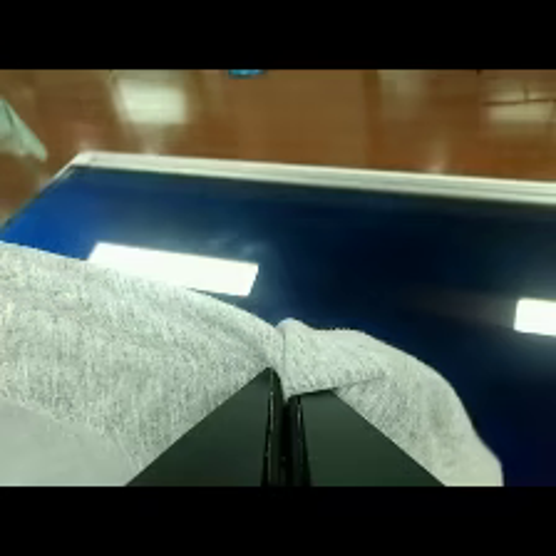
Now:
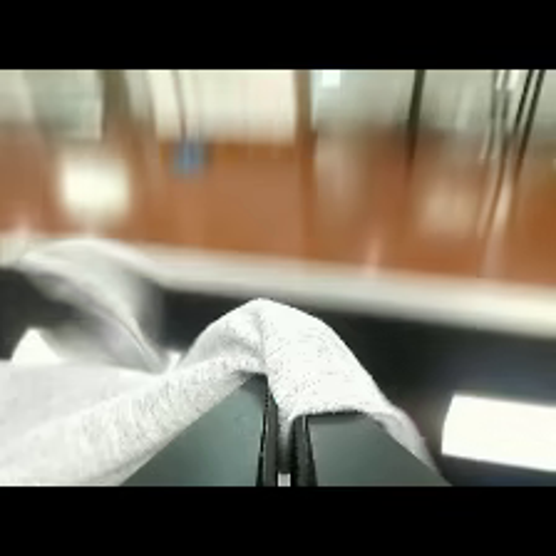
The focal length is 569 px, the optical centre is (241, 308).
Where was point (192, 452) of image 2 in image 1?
on the gripper
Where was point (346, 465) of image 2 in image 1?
on the gripper
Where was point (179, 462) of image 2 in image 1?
on the gripper
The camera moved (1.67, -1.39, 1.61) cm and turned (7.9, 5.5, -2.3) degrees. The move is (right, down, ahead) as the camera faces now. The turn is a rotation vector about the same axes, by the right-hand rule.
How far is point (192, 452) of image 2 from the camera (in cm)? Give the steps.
Same point in image 1: it moves with the camera, so can't triangulate
Depth by eye: about 11.5 cm
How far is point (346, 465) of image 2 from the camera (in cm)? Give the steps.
Same point in image 1: it moves with the camera, so can't triangulate
Depth by eye: about 11.4 cm
